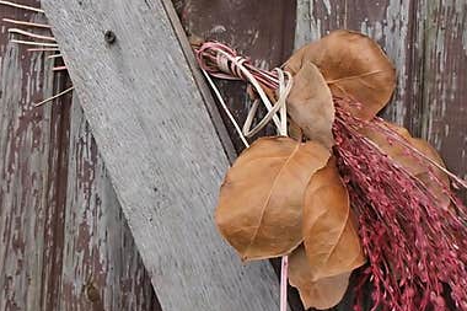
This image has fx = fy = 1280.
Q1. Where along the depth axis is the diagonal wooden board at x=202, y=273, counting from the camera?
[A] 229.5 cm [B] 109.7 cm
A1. [B]

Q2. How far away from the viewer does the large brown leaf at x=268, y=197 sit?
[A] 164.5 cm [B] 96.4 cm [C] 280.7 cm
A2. [B]

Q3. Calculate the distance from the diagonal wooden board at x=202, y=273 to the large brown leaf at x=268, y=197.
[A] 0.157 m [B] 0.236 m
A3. [A]

